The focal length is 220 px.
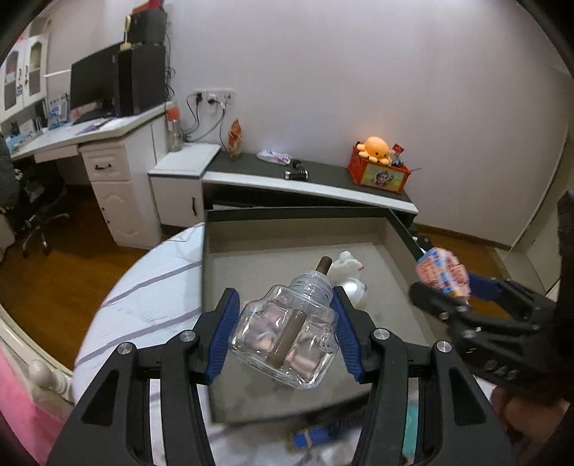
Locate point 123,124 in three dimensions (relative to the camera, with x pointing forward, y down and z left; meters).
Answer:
(0.672, -0.475, 0.674)

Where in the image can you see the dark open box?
[210, 251]

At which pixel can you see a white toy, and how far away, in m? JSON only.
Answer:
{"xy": [346, 265], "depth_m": 0.234}

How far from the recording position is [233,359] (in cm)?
19.0

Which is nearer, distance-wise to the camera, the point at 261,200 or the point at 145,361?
the point at 145,361

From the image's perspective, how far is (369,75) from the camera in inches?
36.22

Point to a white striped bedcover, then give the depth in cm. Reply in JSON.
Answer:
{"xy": [144, 305], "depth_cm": 21.0}

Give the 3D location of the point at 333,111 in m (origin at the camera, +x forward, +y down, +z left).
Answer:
(1.096, -0.713, -0.295)

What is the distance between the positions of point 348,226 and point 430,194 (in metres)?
1.554

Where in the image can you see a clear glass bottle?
(287, 341)

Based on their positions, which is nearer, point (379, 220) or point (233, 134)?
point (379, 220)

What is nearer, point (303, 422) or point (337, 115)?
point (303, 422)

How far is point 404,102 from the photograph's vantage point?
100.1cm

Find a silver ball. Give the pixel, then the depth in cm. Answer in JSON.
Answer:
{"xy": [355, 290], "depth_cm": 21.6}

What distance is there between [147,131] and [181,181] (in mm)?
329

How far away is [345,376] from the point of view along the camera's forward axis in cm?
18.8

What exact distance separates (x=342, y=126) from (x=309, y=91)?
0.286 meters

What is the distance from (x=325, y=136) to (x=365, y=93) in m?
0.374

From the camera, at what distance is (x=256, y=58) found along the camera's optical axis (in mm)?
891

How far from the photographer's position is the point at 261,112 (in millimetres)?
1111

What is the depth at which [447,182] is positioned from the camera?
132.7 cm

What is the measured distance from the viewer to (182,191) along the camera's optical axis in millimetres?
1029
